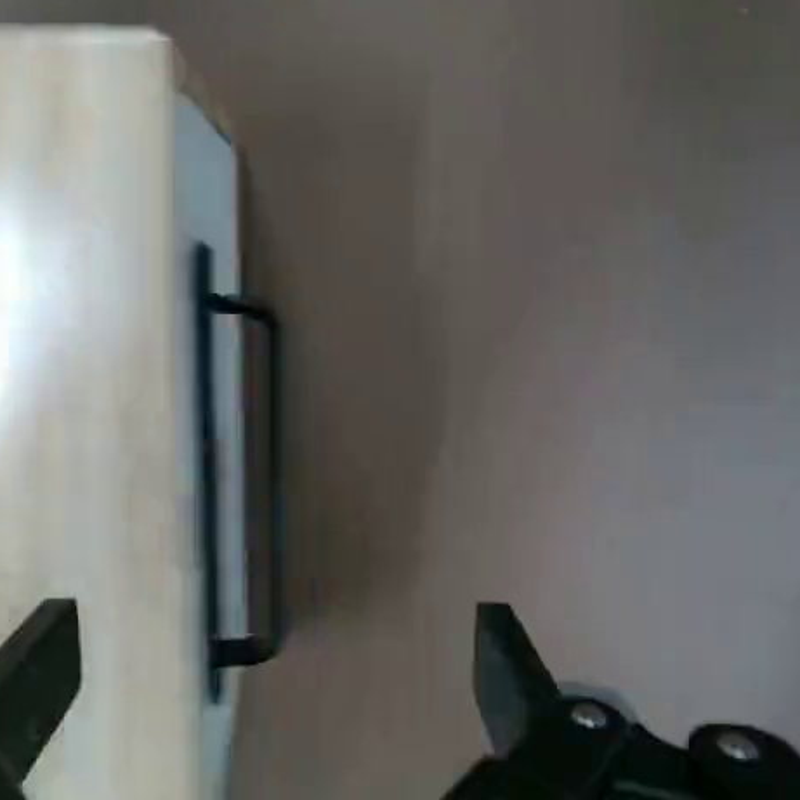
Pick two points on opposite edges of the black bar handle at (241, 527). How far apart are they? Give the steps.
Physical size ≈ 17.0 cm
Edge pixels: (238, 296), (244, 664)
Size in the image = √((244 − 238)² + (664 − 296)²) = 368 px
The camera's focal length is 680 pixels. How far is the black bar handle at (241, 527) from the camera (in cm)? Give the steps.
Depth = focal length × physical size ÷ size in the image = 680 × 17.0 ÷ 368 = 31.4 cm
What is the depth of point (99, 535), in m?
0.234
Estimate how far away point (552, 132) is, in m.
0.396
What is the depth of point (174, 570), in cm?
23.5
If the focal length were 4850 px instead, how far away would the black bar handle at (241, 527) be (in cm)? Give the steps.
Depth = focal length × physical size ÷ size in the image = 4850 × 17.0 ÷ 368 = 224.0 cm
